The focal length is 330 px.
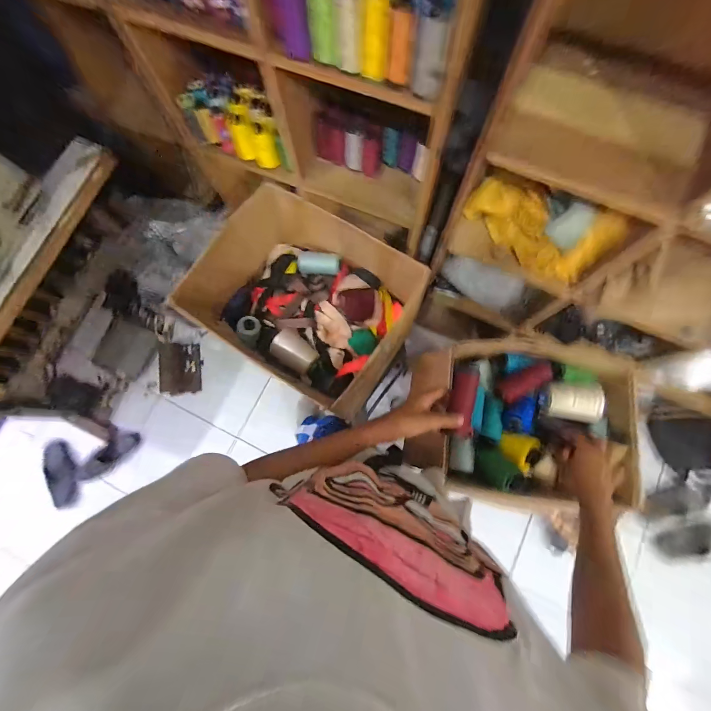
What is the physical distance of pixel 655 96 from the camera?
56.7 centimetres

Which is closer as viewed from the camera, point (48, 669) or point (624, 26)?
point (48, 669)

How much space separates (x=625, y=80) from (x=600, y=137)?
90mm

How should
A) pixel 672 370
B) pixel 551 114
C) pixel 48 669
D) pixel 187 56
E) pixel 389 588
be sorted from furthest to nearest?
pixel 672 370 > pixel 187 56 > pixel 551 114 > pixel 389 588 > pixel 48 669

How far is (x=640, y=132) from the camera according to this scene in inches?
22.87

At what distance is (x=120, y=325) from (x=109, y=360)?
0.16m

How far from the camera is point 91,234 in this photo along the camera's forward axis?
132.9cm

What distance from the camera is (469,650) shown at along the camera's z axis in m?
0.20

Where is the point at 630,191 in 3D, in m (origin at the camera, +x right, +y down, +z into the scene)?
(0.497, -0.297, 0.597)

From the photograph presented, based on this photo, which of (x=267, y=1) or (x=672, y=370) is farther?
(x=672, y=370)

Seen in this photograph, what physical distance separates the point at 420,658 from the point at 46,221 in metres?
1.22

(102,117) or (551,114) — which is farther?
(102,117)

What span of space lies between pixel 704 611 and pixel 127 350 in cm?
267.5

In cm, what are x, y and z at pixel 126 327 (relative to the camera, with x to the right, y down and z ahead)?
(-99.7, -12.3, 143.6)

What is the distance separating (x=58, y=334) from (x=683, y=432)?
100.21 inches

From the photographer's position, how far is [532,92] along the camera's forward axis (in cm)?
65.2

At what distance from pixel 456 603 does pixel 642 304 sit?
846 mm

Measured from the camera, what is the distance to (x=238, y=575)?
7.22 inches

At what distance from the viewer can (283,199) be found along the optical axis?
2.550 feet

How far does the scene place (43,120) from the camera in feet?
3.05

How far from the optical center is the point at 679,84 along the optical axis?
54.3 cm

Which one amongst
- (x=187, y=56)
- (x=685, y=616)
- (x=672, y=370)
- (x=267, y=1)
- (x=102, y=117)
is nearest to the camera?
(x=267, y=1)

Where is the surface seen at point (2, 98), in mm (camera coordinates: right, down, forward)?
(-887, -645, 829)
